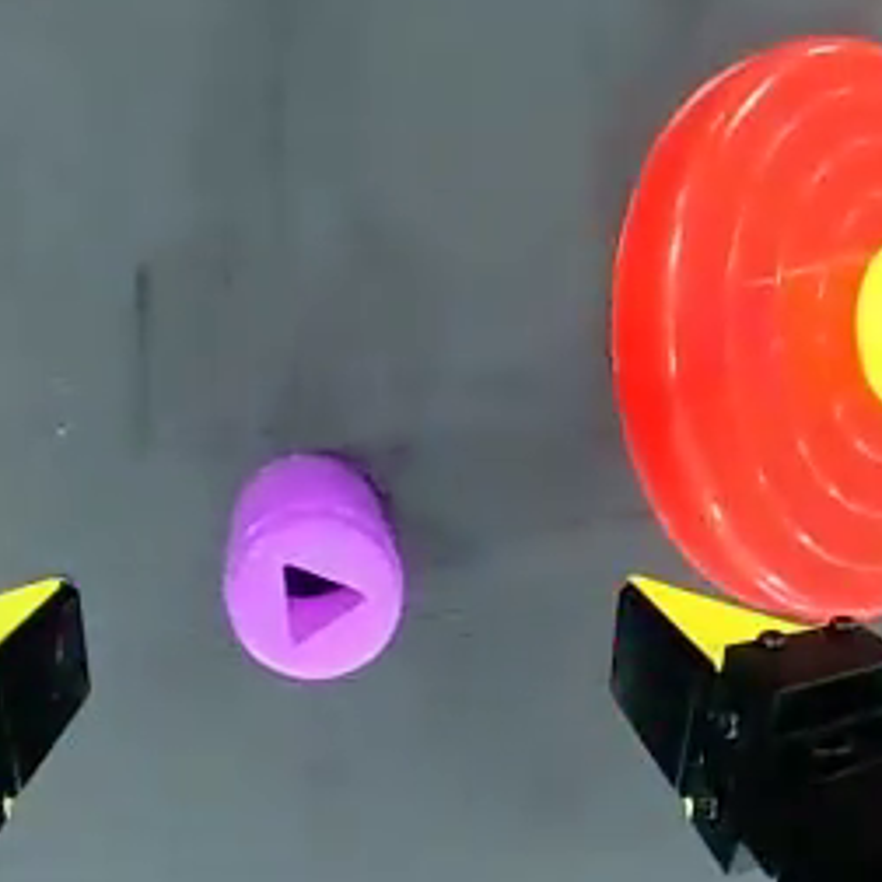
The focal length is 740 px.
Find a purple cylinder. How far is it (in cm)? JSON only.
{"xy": [313, 565], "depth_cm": 11.5}
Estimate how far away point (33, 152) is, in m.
0.166
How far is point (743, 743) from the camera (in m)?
0.070
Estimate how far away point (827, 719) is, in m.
0.066
